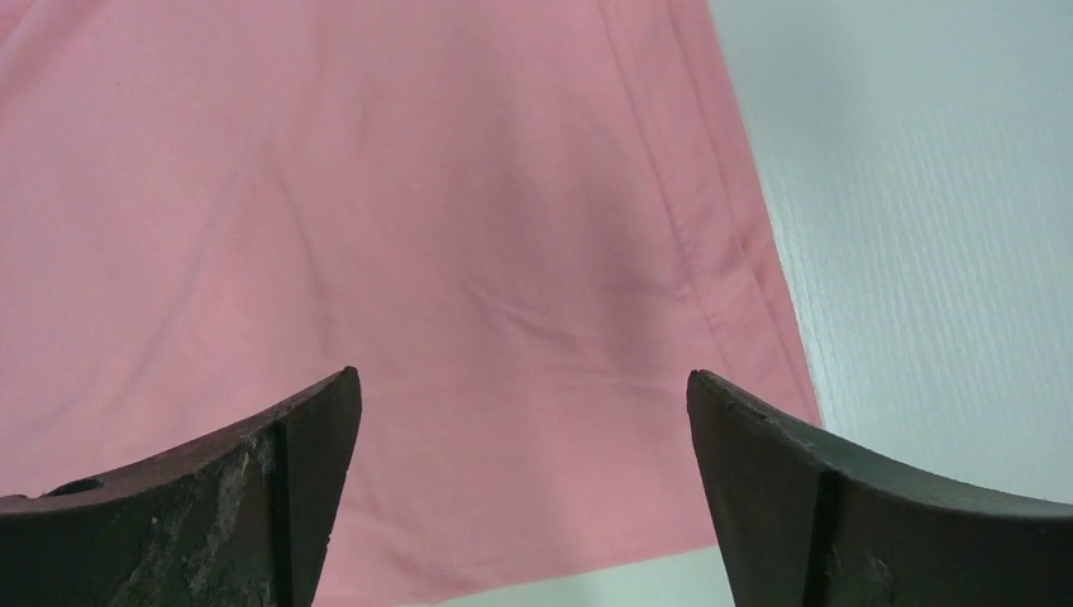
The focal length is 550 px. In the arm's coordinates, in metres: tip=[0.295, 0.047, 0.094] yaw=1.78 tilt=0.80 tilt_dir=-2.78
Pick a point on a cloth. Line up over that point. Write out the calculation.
Cloth: pixel (423, 190)
Where the gripper would land: (556, 340)
Offset right in the image ≈ -0.056 m
Offset up in the image ≈ 0.062 m
Image right, in the arm's axes = (cos(yaw), sin(yaw)) = (cos(1.78), sin(1.78)) = (-0.208, 0.978)
Image up, in the arm's axes = (-sin(yaw), cos(yaw)) = (-0.978, -0.208)
Move = offset right × image right + offset up × image up = -0.056 × (-0.208, 0.978) + 0.062 × (-0.978, -0.208) = (-0.049, -0.068) m
Goal = tip + move = (0.295, 0.047) + (-0.049, -0.068) = (0.246, -0.021) m
Length of the move = √((-0.049)² + (-0.068)²) = 0.084 m
Lined up to begin with (within 0.02 m)? 0.084 ≥ 0.02, so no
